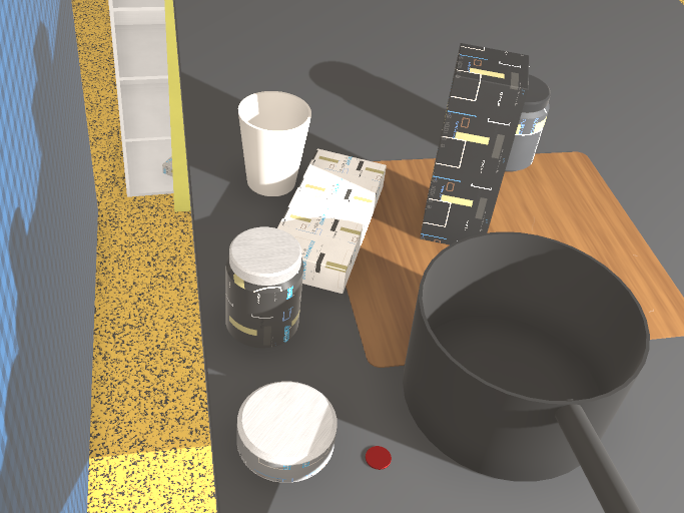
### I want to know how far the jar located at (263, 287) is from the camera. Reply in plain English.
The depth at the jar located at (263, 287) is 0.753 m.

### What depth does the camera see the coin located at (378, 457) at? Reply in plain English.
From where the picture was taken, the coin located at (378, 457) is about 0.734 m away.

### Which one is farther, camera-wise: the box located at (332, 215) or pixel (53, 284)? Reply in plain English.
Comparing how far the box located at (332, 215) and pixel (53, 284) are from the camera, the farther is pixel (53, 284).

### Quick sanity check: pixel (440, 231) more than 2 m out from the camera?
No.

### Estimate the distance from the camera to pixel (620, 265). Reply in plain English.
Relative to the camera, pixel (620, 265) sits at a depth of 0.949 m.

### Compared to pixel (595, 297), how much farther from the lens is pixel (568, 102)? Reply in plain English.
In this image, pixel (568, 102) is behind pixel (595, 297) by roughly 0.406 m.

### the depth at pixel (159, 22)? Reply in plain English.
The z-distance from the camera to pixel (159, 22) is 2.036 m.

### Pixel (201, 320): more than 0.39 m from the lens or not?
Yes.

